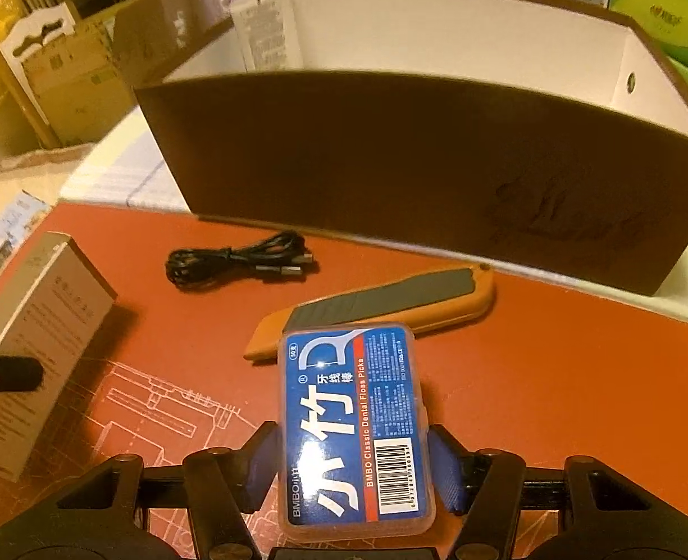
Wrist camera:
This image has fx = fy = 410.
I need to know which is nearer the camera, the point at column 525, row 72 or the point at column 231, row 7. Answer: The nearer to the camera, of the point at column 525, row 72 and the point at column 231, row 7, is the point at column 231, row 7.
Quick check: how far is the point at column 525, row 72 from the box at column 410, row 167 (cm)? Answer: distance from the point at column 525, row 72 to the box at column 410, row 167 is roughly 25.1cm
Estimate the distance from the camera to the point at column 364, row 20. I need it in cm. Answer: The z-distance from the camera to the point at column 364, row 20 is 36.9cm.
